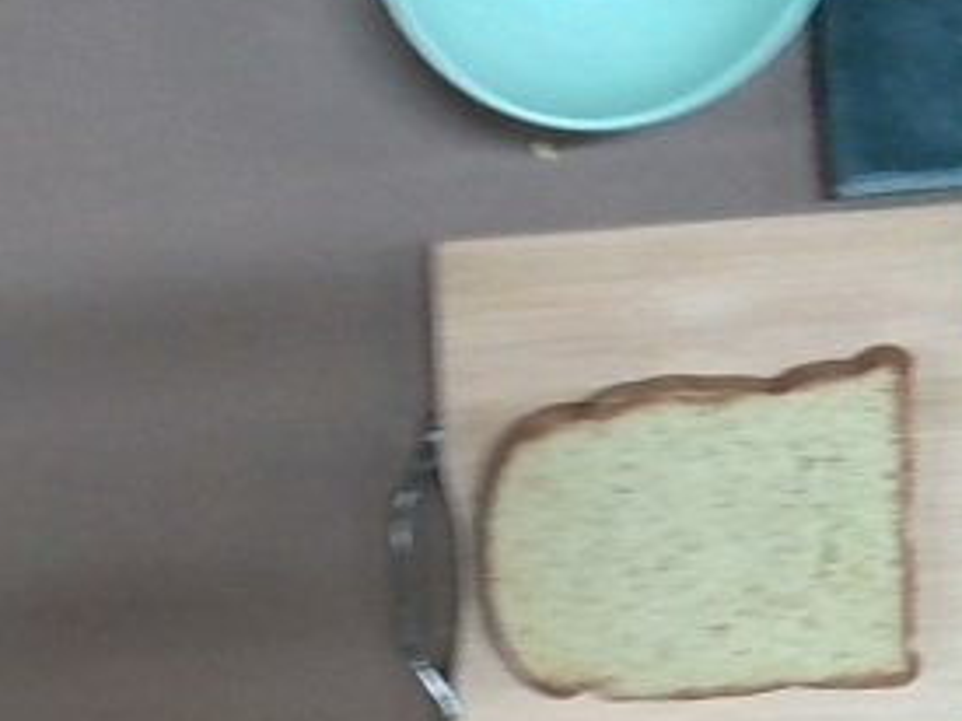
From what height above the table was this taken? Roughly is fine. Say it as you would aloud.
Forty-seven centimetres

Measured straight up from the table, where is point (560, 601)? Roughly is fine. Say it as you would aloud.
Three centimetres

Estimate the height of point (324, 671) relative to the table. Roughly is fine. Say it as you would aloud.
Zero centimetres

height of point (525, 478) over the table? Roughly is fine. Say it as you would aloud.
Three centimetres

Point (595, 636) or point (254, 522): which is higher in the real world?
Point (595, 636)

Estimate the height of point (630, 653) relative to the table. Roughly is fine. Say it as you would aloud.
Three centimetres

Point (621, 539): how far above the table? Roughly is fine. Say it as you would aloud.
Three centimetres

